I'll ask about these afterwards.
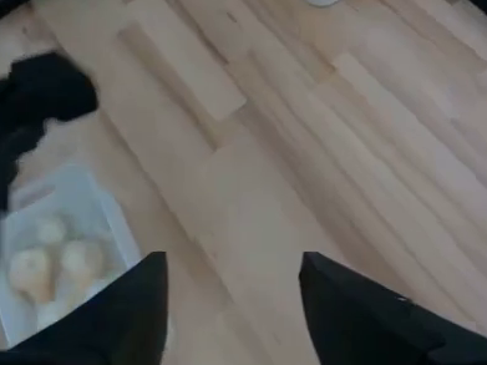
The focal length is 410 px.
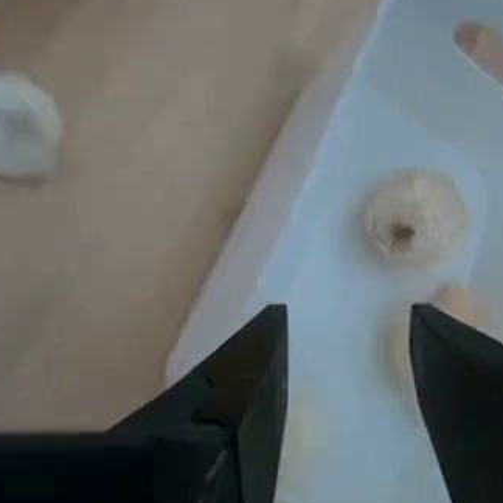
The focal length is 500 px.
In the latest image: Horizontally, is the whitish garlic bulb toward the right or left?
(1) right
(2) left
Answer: (1)
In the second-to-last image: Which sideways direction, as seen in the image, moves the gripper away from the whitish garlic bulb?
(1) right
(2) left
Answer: (1)
